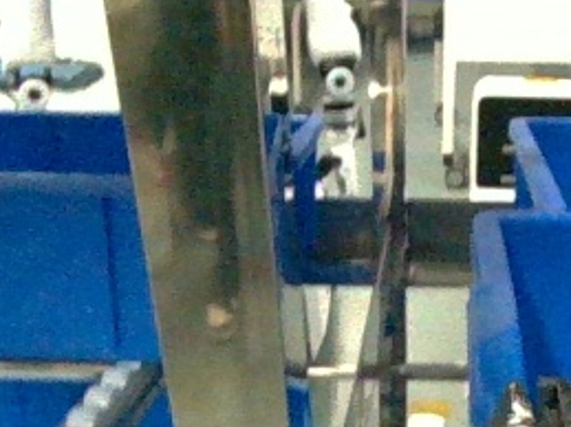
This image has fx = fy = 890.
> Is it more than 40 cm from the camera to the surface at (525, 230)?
yes
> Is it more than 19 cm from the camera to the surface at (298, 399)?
yes
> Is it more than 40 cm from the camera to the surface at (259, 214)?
no
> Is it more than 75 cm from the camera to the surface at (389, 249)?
yes
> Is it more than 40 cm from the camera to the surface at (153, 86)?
no
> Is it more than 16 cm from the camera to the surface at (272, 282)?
yes
